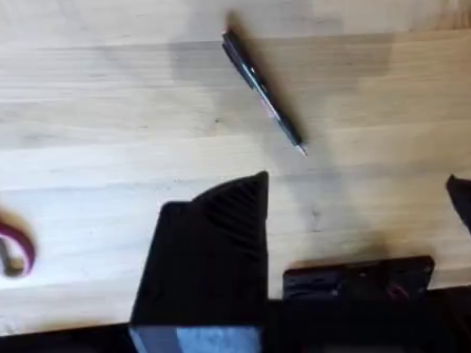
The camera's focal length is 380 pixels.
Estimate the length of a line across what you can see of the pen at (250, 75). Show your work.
Real span ≈ 13.8 cm
Opposite edges: (223, 32), (298, 150)
Span in pixels = √((298 - 223)² + (150 - 32)²) = 140 px
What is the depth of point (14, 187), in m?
0.38
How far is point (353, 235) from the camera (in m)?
0.47
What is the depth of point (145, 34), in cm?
32.1
